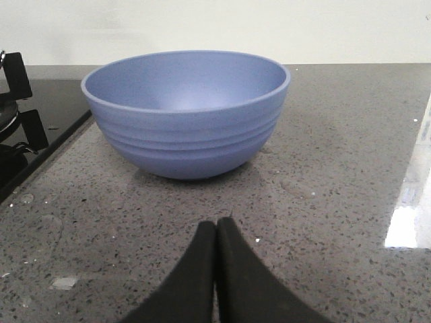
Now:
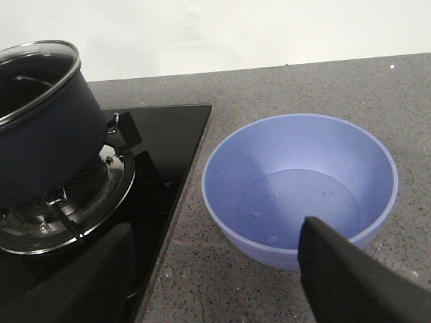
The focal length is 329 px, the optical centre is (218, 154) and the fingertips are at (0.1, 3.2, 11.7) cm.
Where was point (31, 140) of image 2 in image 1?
out of view
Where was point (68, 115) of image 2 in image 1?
out of view
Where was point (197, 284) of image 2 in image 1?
[62, 207]
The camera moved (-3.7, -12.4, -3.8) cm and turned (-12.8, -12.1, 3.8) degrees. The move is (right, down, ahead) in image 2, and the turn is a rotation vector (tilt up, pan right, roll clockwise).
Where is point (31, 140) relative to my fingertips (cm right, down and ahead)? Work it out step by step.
Match in image 1: out of view, so can't triangulate
Depth ≈ 27.1 cm
Right of the camera ≈ -15.2 cm
Down from the camera ≈ -1.2 cm
Offset = (right, down, depth) − fingertips = (-15.2, -1.2, 27.1) − (0.1, 3.2, 11.7) = (-15.3, -4.4, 15.4) cm
Between the fingers? no
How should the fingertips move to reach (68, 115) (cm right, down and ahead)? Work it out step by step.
Match in image 1: out of view, so can't triangulate
Depth ≈ 29.5 cm
Right of the camera = (x − centre x) × depth ÷ focal length = (68 − 218) × 29.5 ÷ 329 = -13.4 cm
Down from the camera = (y − centre y) × depth ÷ focal length = (115 − 154) × 29.5 ÷ 329 = -3.5 cm
Offset = (right, down, depth) − fingertips = (-13.4, -3.5, 29.5) − (0.1, 3.2, 11.7) = (-13.5, -6.7, 17.8) cm
Between the fingers? no
